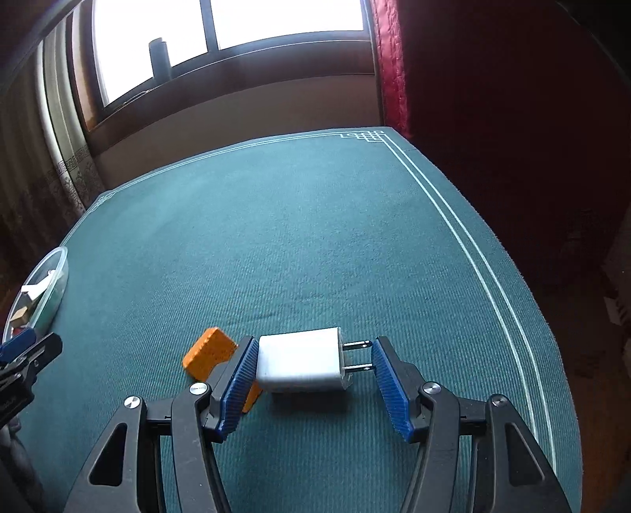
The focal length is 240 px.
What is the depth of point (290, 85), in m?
0.509
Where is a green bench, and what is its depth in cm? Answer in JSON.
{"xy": [315, 236], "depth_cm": 20.6}
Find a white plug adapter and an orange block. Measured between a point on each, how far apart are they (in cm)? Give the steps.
White plug adapter: pixel (301, 362), depth ≈ 10.8 cm
Orange block: pixel (208, 353), depth ≈ 11.8 cm
Difference across the image ≈ 5.2 cm
Depth difference = 11.8 - 10.8 = 1.0 cm
Distance = √(difference across the image² + depth difference²) = √(5.2² + 1.0²) = 5.3 cm
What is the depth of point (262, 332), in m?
0.150
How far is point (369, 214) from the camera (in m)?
0.220
